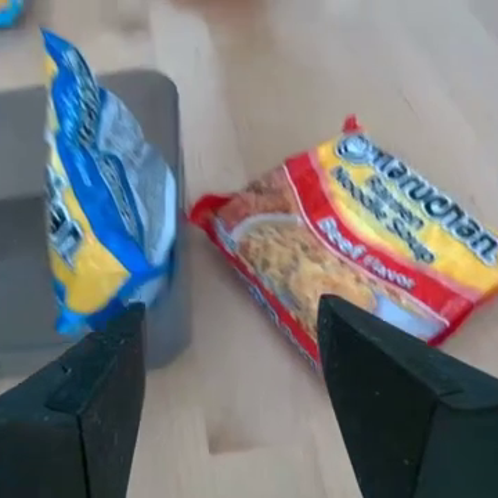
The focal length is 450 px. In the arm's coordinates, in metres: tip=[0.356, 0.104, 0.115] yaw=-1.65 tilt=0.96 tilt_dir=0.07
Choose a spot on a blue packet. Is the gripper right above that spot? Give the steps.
Blue packet: pixel (94, 195)
Spot straight below the gripper: (259, 430)
Error right in the image: about -0.045 m
Error up in the image: about 0.058 m
Image right, in the arm's axes = (cos(yaw), sin(yaw)) = (cos(-1.65), sin(-1.65)) = (-0.079, -0.997)
Image up, in the arm's axes = (-sin(yaw), cos(yaw)) = (0.997, -0.079)
Move = error right * image right + error up * image up = -0.045 * (-0.079, -0.997) + 0.058 * (0.997, -0.079) = (0.061, 0.040) m
Target = tip + move = (0.356, 0.104) + (0.061, 0.040) = (0.417, 0.144) m
Length of the move = sqrt(0.061^2 + 0.040^2) = 0.073 m
Lined up (within 0.02 m)? 0.073 >= 0.02, so no
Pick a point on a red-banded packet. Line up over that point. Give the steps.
Red-banded packet: pixel (371, 249)
Spot straight below the gripper: (259, 430)
Error right in the image: about 0.061 m
Error up in the image: about 0.074 m
Image right, in the arm's axes = (cos(yaw), sin(yaw)) = (cos(-1.65), sin(-1.65)) = (-0.079, -0.997)
Image up, in the arm's axes = (-sin(yaw), cos(yaw)) = (0.997, -0.079)
Move = error right * image right + error up * image up = 0.061 * (-0.079, -0.997) + 0.074 * (0.997, -0.079) = (0.069, -0.067) m
Target = tip + move = (0.356, 0.104) + (0.069, -0.067) = (0.425, 0.037) m
Length of the move = sqrt(0.069^2 + (-0.067)^2) = 0.096 m
Lined up before the move (within 0.02 m)? 0.096 >= 0.02, so no
